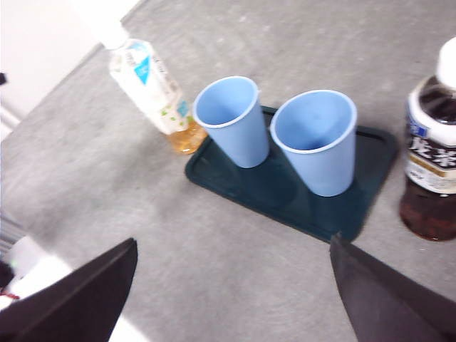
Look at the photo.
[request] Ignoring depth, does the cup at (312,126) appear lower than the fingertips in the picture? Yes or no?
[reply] no
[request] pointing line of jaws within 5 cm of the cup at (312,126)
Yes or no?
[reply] no
